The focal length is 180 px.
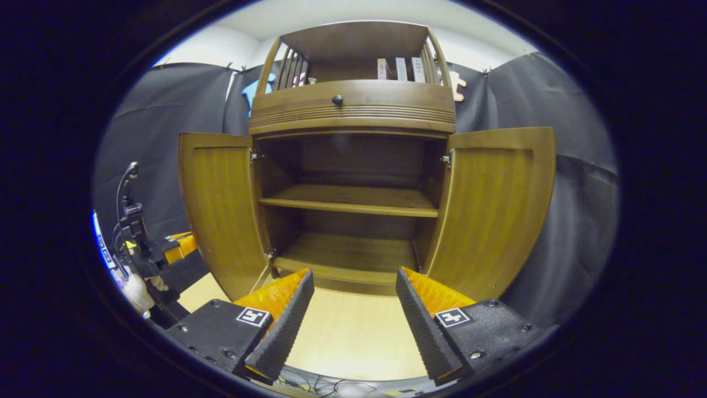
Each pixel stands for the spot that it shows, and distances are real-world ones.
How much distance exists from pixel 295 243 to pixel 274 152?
384mm

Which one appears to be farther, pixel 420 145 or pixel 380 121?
pixel 420 145

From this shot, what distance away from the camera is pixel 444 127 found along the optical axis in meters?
0.28

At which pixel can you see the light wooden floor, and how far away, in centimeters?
[354,336], 31.4 centimeters

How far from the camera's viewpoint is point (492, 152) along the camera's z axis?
0.17m

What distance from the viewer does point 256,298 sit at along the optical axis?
0.09 m

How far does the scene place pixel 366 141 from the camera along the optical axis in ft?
1.94

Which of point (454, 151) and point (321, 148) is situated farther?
point (321, 148)

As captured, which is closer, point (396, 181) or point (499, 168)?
point (499, 168)

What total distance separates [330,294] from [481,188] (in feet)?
1.66

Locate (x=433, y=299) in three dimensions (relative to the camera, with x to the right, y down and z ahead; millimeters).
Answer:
(50, 68, 86)

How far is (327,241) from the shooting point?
0.66 metres

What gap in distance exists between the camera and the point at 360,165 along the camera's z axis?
62.3 cm

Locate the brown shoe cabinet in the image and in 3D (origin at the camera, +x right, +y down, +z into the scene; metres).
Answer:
(354,105), at (-0.001, -0.220, 0.297)

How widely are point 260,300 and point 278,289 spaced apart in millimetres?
20

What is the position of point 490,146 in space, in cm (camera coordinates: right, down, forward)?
(18.2, -8.6, 17.1)

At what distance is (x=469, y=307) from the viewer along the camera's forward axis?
0.205 feet

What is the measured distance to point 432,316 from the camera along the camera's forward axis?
2.77 inches

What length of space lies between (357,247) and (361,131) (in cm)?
46.1
